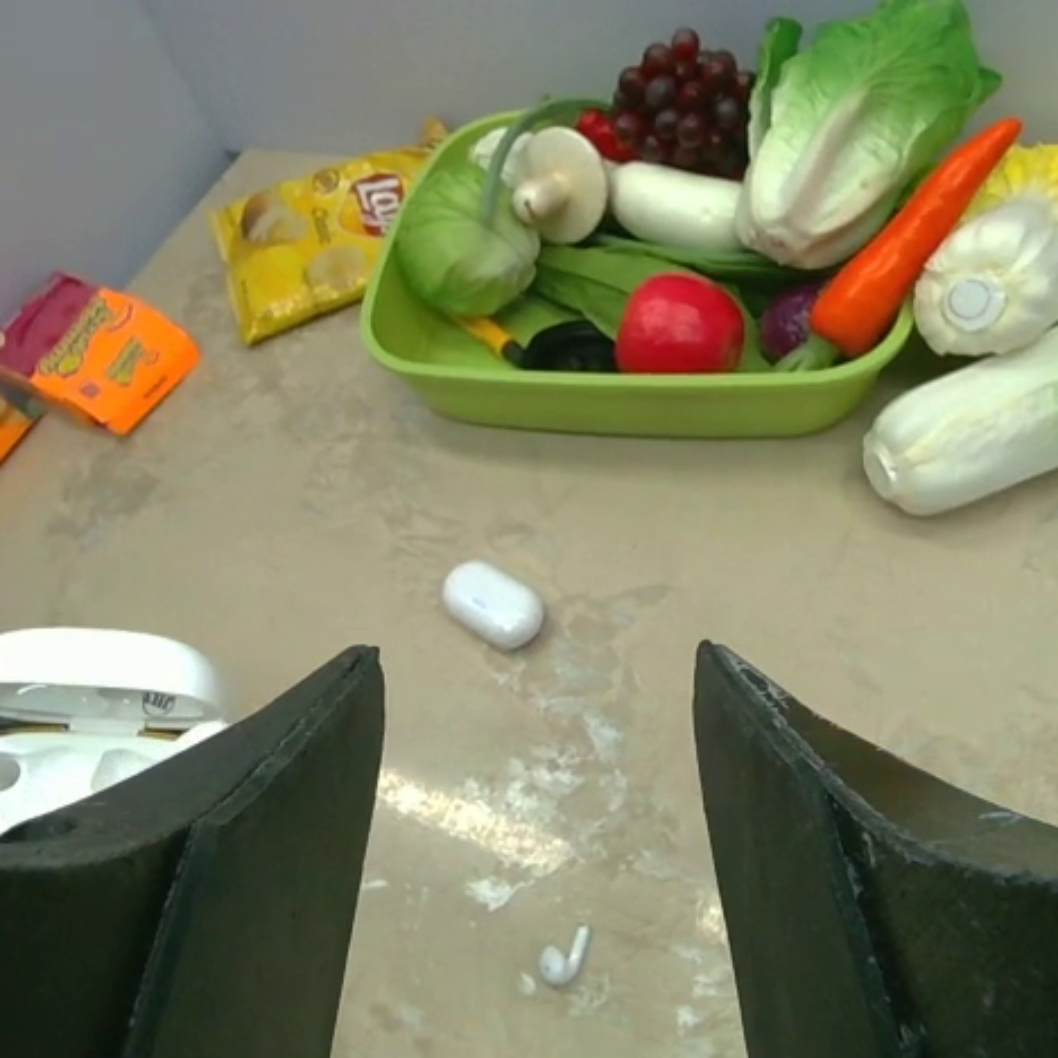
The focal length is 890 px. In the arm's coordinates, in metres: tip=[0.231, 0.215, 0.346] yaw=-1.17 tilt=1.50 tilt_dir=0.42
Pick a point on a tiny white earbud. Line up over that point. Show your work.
Tiny white earbud: at (557, 970)
Spot straight below the gripper: (691, 994)
Gap right in the picture ≈ -0.062 m
Gap up in the picture ≈ 0.011 m
Picture right, in the arm's axes = (cos(yaw), sin(yaw)) = (cos(-1.17), sin(-1.17)) = (0.390, -0.921)
Picture up, in the arm's axes = (-sin(yaw), cos(yaw)) = (0.921, 0.390)
Move = gap right × picture right + gap up × picture up = -0.062 × (0.390, -0.921) + 0.011 × (0.921, 0.390) = (-0.014, 0.061) m
Goal = tip + move = (0.231, 0.215) + (-0.014, 0.061) = (0.217, 0.276) m
Distance to move = √((-0.014)² + 0.061²) = 0.063 m
Lined up before moving (within 0.02 m)? 0.063 ≥ 0.02, so no
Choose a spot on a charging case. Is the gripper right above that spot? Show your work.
Charging case: at (89, 706)
Spot straight below the gripper: (691, 994)
Gap right in the picture ≈ -0.091 m
Gap up in the picture ≈ 0.004 m
Picture right, in the arm's axes = (cos(yaw), sin(yaw)) = (cos(-1.17), sin(-1.17)) = (0.390, -0.921)
Picture up, in the arm's axes = (-sin(yaw), cos(yaw)) = (0.921, 0.390)
Move = gap right × picture right + gap up × picture up = -0.091 × (0.390, -0.921) + 0.004 × (0.921, 0.390) = (-0.032, 0.085) m
Goal = tip + move = (0.231, 0.215) + (-0.032, 0.085) = (0.199, 0.300) m
Distance to move = √((-0.032)² + 0.085²) = 0.091 m
Lined up (within 0.02 m)? 0.091 ≥ 0.02, so no
